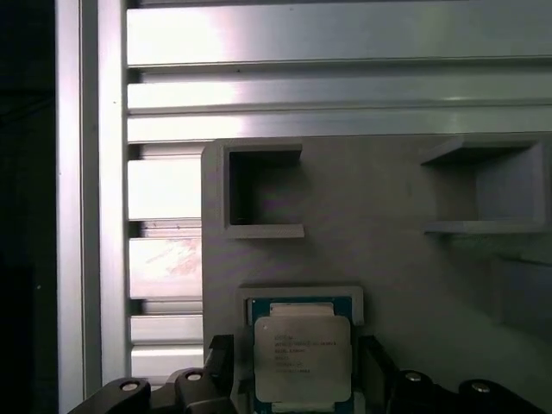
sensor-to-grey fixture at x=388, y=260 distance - 16.7 cm.
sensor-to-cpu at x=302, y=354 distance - 15.1 cm.
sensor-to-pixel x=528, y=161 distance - 13.1 cm.
